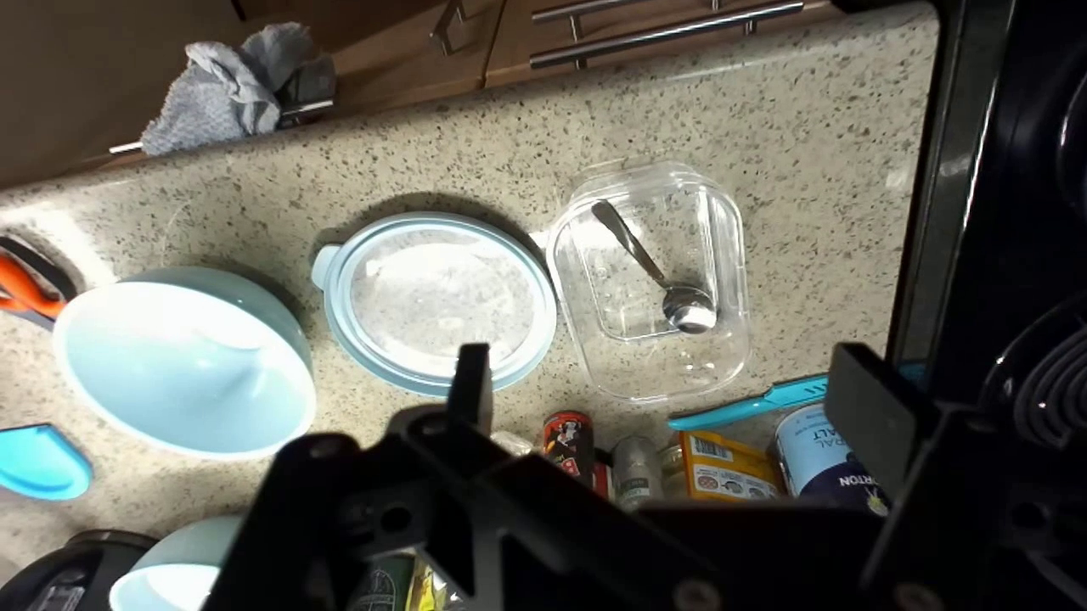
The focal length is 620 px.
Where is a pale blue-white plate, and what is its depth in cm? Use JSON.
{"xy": [442, 292], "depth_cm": 50.3}
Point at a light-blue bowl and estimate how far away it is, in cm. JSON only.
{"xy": [188, 366], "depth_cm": 52.0}
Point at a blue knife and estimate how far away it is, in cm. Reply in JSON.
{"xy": [747, 410], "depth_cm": 58.4}
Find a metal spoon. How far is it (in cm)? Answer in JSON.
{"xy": [633, 242], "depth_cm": 41.4}
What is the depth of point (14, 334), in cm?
54.0
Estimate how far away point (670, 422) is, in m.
0.598
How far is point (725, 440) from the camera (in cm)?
60.5
